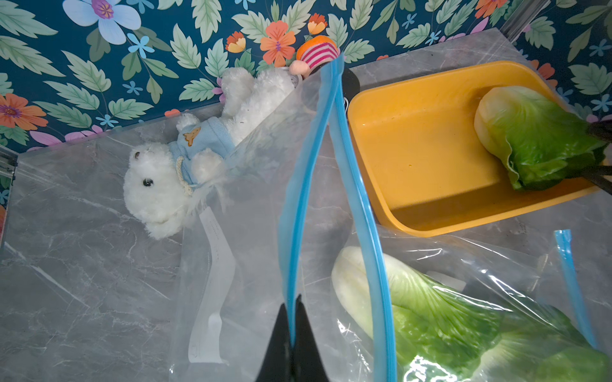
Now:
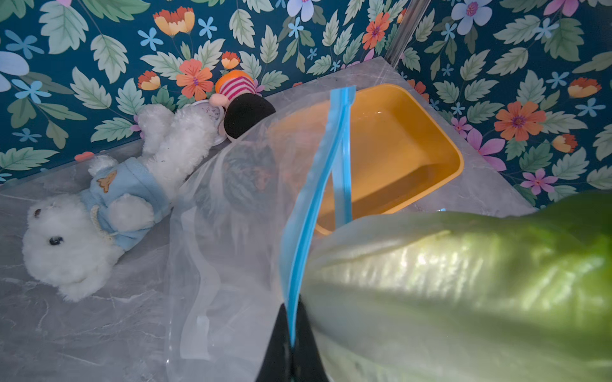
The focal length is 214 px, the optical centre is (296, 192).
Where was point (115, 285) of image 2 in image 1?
[188, 233]
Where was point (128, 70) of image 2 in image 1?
[219, 30]
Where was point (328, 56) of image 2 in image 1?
[427, 25]
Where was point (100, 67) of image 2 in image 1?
[197, 25]
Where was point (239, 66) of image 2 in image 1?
[325, 31]
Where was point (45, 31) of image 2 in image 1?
out of view
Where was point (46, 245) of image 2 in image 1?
[140, 185]
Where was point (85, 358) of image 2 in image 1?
[158, 290]
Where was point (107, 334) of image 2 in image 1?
[177, 275]
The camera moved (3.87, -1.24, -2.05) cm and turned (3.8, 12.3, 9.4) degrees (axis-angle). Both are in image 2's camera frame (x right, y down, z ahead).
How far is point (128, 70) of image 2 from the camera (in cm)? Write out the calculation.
Match in image 1: (219, 30)
Lens distortion: small, but non-square pixels can throw off triangulation
Estimated depth ≈ 36.4 cm
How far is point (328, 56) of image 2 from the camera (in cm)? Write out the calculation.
Match in image 1: (427, 25)
Lens distortion: small, but non-square pixels can throw off triangulation
Estimated depth ≈ 56.6 cm
